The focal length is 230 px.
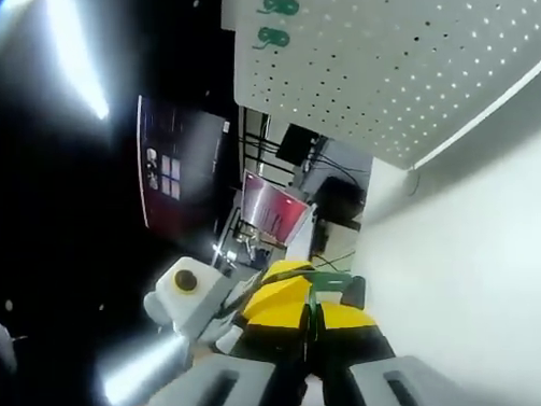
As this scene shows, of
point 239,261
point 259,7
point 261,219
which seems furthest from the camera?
point 239,261

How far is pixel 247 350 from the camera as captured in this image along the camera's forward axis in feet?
0.211

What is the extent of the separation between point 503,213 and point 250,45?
0.388 meters

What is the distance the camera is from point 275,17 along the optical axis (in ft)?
0.703

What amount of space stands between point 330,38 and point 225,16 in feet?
10.307

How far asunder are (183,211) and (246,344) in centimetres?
81.3

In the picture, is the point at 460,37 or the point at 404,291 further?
the point at 404,291

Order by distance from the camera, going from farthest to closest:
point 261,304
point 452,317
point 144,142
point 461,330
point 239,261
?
point 239,261, point 144,142, point 452,317, point 461,330, point 261,304

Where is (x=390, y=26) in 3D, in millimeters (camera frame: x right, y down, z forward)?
(123, -198, 168)

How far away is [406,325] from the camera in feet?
0.822

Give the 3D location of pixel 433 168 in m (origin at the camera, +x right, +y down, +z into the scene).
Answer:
(0.276, -0.058, 0.312)

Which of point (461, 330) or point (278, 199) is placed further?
point (278, 199)

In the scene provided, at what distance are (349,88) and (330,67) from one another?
0.043m

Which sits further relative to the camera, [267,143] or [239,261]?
[239,261]

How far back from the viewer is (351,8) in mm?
169

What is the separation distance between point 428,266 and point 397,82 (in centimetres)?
26.1

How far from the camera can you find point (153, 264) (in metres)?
3.857

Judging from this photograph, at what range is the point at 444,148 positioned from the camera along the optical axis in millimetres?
291

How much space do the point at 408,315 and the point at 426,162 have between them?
10.70 inches

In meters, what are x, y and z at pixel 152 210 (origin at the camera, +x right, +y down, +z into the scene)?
(-0.503, 0.034, 0.869)

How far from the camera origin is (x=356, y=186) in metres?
2.457

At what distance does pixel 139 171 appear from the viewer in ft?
2.501

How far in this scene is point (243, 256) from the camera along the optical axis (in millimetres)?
5559
